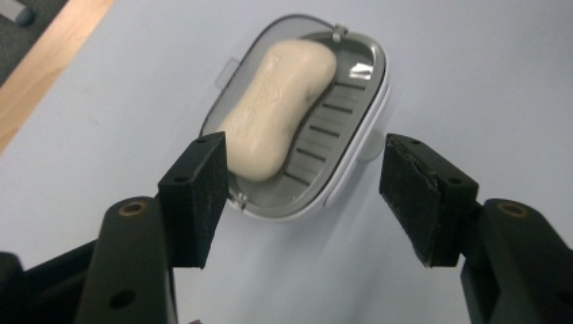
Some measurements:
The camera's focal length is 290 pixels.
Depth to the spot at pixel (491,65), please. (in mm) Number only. 221
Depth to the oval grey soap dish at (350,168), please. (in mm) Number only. 158
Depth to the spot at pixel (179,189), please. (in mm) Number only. 75
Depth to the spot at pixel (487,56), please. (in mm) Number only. 223
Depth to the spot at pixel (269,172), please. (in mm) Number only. 167
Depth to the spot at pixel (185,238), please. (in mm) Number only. 78
